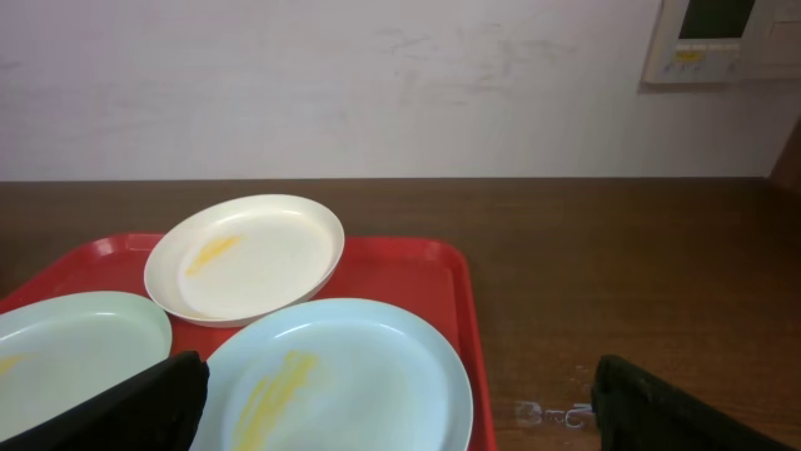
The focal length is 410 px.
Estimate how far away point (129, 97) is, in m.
0.568
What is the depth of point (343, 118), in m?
0.582
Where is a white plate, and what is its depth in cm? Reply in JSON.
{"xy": [245, 256], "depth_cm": 41.3}
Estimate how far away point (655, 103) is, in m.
0.568
